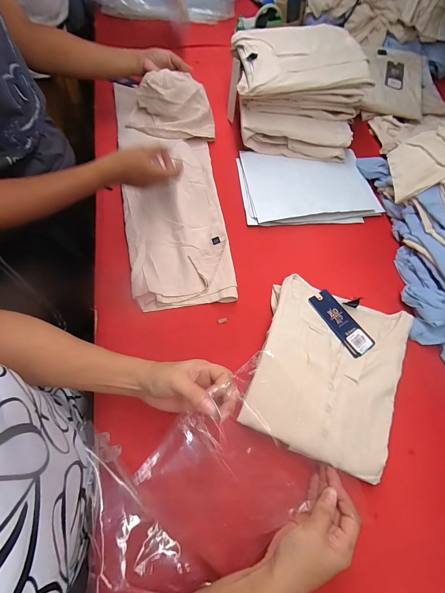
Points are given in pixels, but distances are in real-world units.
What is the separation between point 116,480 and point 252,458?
183 millimetres

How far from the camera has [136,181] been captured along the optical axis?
18.89 inches

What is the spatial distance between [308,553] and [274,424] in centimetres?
12.9

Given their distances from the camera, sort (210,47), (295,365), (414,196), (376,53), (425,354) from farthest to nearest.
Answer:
(210,47), (376,53), (414,196), (425,354), (295,365)

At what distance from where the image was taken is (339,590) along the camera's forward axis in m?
0.330

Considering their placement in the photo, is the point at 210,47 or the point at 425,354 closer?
the point at 425,354

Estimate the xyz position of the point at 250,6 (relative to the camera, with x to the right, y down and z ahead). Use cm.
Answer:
(10.1, -105.3, 99.1)

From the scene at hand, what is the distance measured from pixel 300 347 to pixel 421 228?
0.345 meters

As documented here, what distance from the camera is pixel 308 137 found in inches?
24.59

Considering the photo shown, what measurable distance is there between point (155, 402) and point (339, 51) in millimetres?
791

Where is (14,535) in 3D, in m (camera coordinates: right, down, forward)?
(-0.147, 0.169, 0.193)

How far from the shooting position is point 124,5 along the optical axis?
87.4 centimetres

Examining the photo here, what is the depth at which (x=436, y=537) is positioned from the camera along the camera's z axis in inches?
13.87

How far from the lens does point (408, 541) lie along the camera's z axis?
34.6 cm

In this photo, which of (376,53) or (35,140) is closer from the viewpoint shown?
(35,140)

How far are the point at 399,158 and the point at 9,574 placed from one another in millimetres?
779

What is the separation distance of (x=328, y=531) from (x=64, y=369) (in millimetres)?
357

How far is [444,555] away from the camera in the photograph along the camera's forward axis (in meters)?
0.345

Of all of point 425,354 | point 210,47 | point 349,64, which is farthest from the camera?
point 210,47

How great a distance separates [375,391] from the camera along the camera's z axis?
1.310ft

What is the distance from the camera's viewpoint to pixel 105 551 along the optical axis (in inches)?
12.56

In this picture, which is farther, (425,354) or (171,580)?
(425,354)

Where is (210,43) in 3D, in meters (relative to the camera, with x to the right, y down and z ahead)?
(-0.039, -0.806, 0.871)
